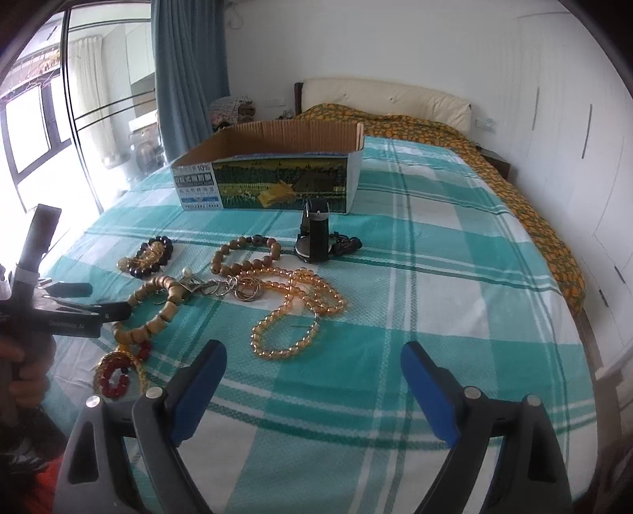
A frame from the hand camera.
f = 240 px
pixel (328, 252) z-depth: 25.1cm
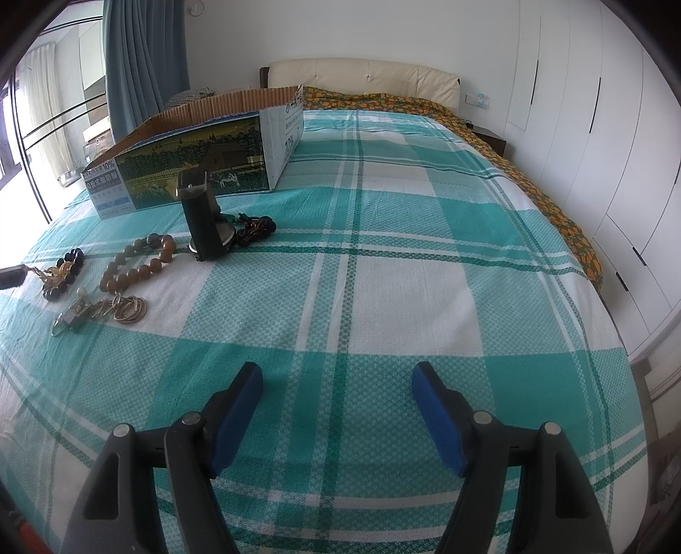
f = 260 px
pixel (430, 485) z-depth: 8.3cm
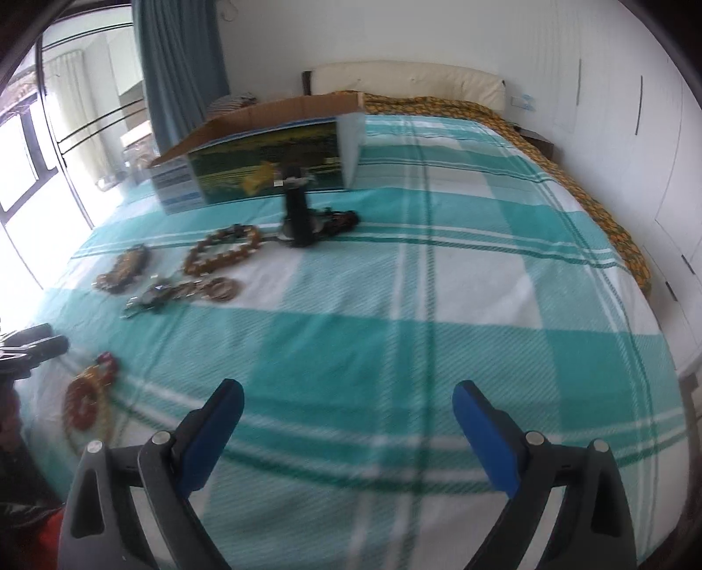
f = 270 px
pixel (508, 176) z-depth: 28.4cm
